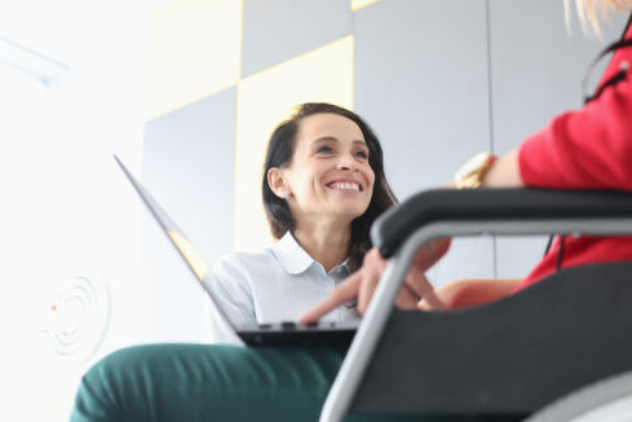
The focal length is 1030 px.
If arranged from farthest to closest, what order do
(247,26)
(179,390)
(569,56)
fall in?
(247,26) > (569,56) > (179,390)

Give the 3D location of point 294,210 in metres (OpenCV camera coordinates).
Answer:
(-0.05, 0.00, 2.16)

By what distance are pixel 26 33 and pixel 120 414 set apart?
3968 millimetres

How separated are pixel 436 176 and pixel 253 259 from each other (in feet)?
4.34

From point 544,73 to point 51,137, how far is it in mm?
2612

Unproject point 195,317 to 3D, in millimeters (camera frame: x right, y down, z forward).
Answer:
(-441, 393, 3769)

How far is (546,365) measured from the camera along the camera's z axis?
2.61 feet

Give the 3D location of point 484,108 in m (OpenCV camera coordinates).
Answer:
(0.52, -0.32, 3.16)

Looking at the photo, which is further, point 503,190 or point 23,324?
point 23,324

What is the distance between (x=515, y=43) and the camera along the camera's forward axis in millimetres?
3133

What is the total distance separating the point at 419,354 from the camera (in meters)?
0.82

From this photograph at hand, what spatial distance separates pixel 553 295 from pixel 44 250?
13.2ft

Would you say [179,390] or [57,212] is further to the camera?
[57,212]

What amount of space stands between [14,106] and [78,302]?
112 cm

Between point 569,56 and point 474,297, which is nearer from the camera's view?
point 474,297

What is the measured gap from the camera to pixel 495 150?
10.1 ft

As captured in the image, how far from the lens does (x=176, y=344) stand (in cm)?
102

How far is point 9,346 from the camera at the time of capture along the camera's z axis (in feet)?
14.9

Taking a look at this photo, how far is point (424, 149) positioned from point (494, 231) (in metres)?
2.50

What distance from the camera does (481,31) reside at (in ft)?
10.6

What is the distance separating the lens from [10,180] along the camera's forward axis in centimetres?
481

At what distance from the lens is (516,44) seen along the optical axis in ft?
10.3

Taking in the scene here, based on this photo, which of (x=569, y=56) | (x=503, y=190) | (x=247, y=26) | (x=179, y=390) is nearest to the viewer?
(x=503, y=190)
